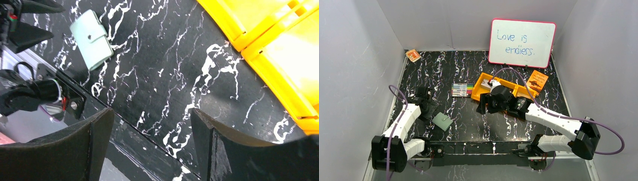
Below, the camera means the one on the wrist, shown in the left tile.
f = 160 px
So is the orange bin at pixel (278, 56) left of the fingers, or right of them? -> right
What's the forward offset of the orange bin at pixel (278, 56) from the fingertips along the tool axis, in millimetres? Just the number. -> 89
